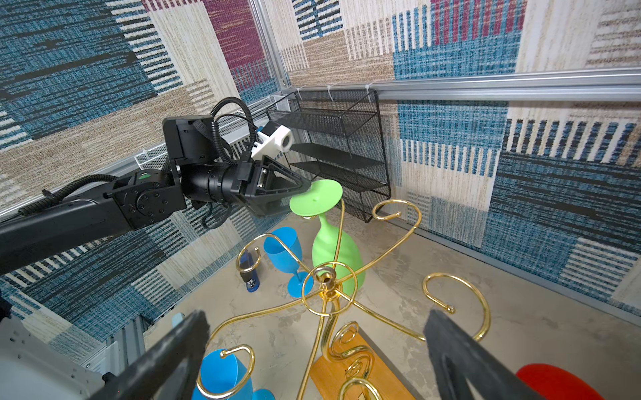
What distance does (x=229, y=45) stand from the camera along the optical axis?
2.180 ft

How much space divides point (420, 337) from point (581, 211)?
37.6 centimetres

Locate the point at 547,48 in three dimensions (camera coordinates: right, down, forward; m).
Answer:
(0.332, -0.201, 0.324)

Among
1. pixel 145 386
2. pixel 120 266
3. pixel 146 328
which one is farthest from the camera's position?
pixel 146 328

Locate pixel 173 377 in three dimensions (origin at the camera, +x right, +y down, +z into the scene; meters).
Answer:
(-0.050, 0.058, 0.078)

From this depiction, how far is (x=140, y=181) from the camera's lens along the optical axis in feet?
0.97

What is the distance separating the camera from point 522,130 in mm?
398

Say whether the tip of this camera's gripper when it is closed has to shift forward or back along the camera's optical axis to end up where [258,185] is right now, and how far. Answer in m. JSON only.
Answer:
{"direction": "forward", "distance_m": 0.212}

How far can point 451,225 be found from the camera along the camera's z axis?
60.9cm

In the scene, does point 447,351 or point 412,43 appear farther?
point 412,43

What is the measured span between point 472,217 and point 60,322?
1.08 m

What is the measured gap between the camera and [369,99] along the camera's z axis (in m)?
0.53

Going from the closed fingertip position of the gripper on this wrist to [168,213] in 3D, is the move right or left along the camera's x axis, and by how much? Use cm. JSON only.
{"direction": "left", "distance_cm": 20.7}

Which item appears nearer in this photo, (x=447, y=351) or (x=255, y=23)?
(x=447, y=351)

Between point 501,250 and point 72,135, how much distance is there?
3.367ft

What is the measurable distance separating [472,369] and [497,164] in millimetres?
514

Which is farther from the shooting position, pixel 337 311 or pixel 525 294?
pixel 525 294

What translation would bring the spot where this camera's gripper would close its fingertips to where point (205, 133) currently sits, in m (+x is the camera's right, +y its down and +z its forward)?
(-0.155, -0.134, 0.218)

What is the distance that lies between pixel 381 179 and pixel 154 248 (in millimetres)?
705

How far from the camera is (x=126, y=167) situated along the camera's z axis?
0.58m

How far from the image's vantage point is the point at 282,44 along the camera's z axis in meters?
0.70

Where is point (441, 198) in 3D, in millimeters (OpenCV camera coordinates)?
(326, 0, 590)

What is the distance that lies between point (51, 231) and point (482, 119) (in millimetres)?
672

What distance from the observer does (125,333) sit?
0.66 m

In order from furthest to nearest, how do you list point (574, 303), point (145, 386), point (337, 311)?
point (574, 303) → point (337, 311) → point (145, 386)

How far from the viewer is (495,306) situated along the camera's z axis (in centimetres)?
46.3

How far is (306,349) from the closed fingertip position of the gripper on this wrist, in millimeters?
479
